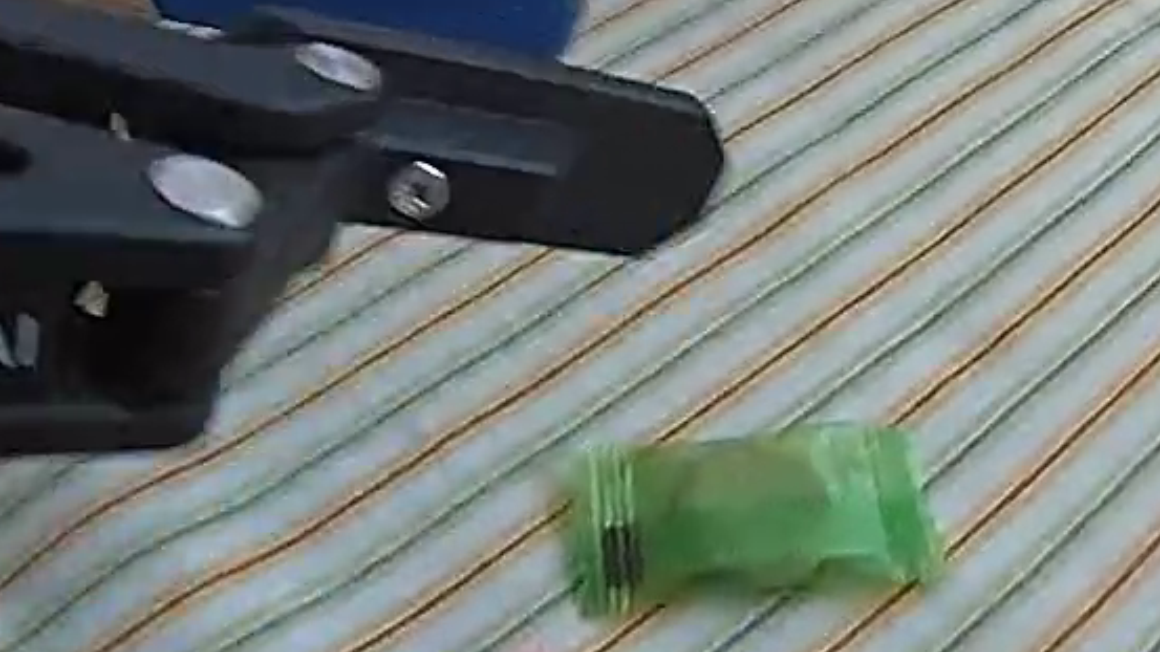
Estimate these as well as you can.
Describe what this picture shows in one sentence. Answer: A black mechanical gripper with silver fasteners is over a striped cloth, where a small item in a shiny wrapper lies.
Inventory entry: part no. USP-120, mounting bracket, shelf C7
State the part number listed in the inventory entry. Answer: The part number listed is USP-120.
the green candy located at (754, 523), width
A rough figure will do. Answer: 1 in
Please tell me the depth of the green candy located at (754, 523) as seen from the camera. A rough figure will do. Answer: 7 in
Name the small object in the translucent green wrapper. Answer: A wrapped candy
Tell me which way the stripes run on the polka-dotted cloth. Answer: The cloth isn't polka-dotted; it has only stripes, which run diagonally from lower left to upper right.
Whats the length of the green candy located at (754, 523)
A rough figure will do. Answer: 2 in
